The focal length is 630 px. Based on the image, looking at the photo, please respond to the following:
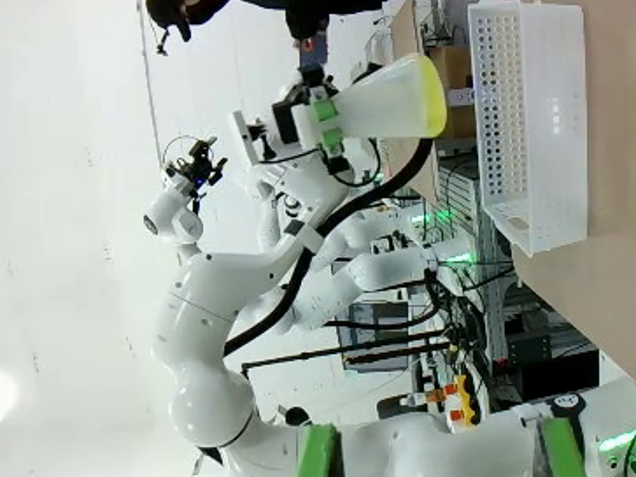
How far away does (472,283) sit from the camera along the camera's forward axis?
75.72 inches

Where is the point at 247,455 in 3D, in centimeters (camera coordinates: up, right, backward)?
(-29.7, -10.3, -84.5)

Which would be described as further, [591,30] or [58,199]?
[58,199]

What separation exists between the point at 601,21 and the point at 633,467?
0.64 meters

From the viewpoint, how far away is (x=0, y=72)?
13.977 ft

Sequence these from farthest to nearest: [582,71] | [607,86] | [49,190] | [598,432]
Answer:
[49,190] > [598,432] > [582,71] > [607,86]

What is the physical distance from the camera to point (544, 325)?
2.12m

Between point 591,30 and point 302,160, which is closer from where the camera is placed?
point 591,30

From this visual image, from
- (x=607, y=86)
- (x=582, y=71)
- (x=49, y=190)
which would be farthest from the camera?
(x=49, y=190)

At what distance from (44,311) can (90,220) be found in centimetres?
89.8

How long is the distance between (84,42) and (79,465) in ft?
10.60

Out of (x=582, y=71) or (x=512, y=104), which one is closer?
(x=582, y=71)

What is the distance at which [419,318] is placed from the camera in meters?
2.74

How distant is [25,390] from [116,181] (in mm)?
2041

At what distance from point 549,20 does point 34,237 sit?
473.6cm

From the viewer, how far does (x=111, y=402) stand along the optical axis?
5060 mm

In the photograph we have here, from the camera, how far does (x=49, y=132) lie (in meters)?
4.41

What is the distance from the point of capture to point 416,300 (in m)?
2.87

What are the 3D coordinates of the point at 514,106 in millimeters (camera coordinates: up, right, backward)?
(184, 263, -827)

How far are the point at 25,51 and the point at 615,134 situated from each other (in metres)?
4.58

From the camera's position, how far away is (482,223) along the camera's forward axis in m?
1.84

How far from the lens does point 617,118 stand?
1.868 ft

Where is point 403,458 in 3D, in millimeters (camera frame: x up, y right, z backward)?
(-310, 117, -856)
